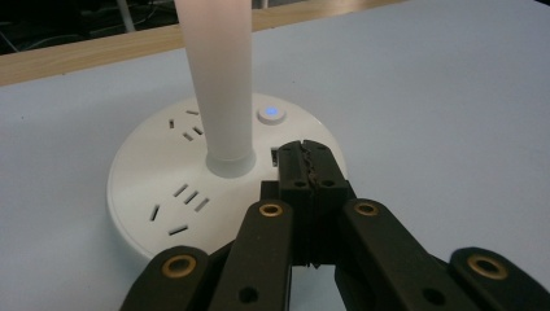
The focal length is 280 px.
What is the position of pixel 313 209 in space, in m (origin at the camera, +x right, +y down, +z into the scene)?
(0.010, 0.015, 0.077)

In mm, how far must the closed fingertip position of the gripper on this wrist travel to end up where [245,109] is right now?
33

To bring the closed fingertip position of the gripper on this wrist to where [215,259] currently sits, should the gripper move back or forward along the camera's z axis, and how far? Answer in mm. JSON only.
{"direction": "back", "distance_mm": 51}

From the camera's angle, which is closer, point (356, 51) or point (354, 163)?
point (354, 163)

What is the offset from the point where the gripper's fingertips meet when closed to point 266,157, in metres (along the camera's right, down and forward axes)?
(-0.014, -0.007, 0.028)

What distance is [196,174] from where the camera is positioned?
13.2 cm

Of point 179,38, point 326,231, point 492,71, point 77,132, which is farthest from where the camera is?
point 179,38

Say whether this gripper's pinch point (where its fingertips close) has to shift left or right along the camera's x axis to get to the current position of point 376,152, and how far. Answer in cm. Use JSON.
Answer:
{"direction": "right", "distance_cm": 5.8}

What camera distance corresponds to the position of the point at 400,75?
0.253 metres

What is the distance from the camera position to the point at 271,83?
9.19 inches

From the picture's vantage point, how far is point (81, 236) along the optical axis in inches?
5.48

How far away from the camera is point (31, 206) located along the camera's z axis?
14.8 centimetres

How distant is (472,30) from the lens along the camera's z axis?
0.327 m

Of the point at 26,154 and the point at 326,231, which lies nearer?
the point at 326,231

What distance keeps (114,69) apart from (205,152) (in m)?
0.155

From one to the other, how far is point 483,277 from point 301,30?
11.67 inches

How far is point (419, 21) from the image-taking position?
0.336 m

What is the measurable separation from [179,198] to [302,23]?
263 mm

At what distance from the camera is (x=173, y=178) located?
130mm

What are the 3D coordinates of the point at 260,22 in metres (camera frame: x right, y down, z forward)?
(-0.018, -0.156, 0.329)

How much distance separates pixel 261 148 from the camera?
145 millimetres

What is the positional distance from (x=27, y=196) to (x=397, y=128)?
23.4 centimetres

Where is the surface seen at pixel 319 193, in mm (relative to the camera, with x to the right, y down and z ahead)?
(12, 10, 75)

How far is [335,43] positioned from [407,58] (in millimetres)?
72

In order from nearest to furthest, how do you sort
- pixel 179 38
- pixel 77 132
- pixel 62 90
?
pixel 77 132, pixel 62 90, pixel 179 38

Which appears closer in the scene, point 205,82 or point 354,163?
point 205,82

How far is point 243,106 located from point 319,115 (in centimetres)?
11.3
